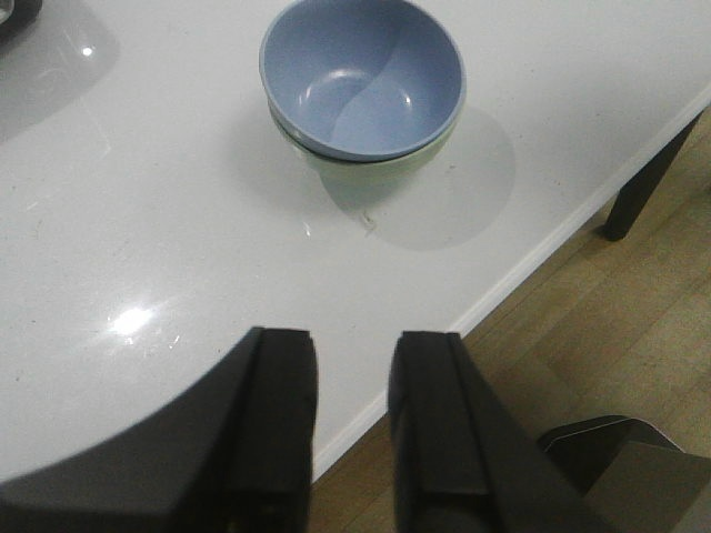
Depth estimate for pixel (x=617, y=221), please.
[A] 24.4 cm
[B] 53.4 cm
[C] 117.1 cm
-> C
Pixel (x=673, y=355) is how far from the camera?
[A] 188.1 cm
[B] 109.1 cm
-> B
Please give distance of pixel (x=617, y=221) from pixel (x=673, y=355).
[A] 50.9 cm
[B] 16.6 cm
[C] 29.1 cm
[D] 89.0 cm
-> C
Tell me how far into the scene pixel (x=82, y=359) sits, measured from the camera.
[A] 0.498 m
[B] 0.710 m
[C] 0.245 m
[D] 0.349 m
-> D
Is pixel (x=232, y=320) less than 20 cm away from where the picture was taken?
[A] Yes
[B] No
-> B
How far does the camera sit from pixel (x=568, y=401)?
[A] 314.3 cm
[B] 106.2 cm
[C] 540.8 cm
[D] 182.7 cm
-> B
